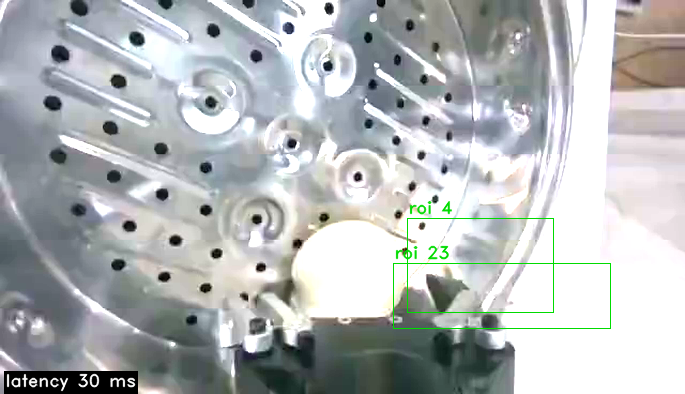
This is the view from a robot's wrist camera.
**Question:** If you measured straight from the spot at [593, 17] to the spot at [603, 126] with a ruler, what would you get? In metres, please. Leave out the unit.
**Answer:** 0.166

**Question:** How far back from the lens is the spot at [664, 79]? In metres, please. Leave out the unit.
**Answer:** 1.202

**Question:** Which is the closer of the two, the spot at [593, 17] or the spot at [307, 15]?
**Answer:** spot at [307, 15]

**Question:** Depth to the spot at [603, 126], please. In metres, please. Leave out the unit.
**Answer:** 0.555

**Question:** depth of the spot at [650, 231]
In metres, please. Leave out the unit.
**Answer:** 0.636

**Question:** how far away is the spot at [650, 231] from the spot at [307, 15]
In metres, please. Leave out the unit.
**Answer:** 0.749

